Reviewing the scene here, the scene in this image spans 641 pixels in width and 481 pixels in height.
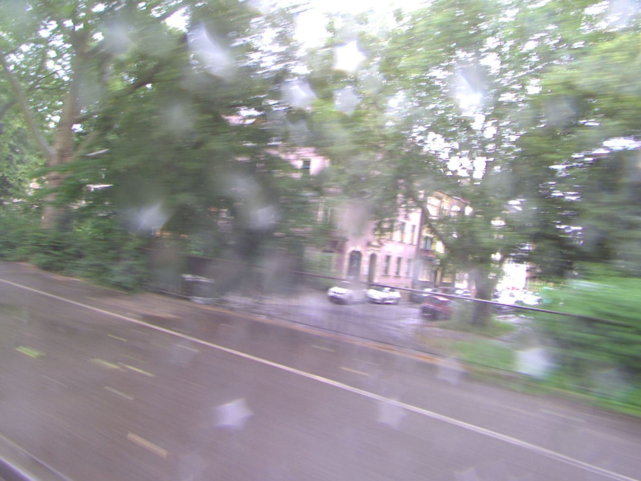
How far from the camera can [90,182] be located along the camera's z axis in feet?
32.3

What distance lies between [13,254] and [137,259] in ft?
18.4

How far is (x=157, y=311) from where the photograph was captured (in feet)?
27.1

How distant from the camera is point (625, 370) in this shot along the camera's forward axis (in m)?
5.26

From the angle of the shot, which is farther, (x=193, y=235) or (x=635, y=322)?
(x=193, y=235)

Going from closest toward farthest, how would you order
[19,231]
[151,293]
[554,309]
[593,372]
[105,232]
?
[593,372], [554,309], [151,293], [105,232], [19,231]

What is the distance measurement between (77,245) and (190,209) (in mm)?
5754

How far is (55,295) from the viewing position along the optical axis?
8.85 m

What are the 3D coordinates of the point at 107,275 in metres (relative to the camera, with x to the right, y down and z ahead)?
(-5.53, 0.88, 11.10)

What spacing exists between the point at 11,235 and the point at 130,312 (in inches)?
304

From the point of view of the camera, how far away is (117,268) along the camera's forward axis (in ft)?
34.8

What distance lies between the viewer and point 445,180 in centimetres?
2058

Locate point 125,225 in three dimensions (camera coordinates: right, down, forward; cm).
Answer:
(-481, -35, 1063)

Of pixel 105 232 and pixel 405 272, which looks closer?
pixel 105 232

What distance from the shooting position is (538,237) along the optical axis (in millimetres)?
16296

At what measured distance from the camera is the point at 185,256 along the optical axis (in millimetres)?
9460

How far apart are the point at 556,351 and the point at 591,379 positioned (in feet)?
2.21

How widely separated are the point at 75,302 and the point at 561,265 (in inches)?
613

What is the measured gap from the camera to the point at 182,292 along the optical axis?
35.1 feet

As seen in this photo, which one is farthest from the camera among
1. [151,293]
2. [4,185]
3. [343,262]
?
[4,185]

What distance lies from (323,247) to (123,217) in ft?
16.8

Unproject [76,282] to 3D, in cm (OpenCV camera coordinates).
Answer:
(-619, 103, 1082)
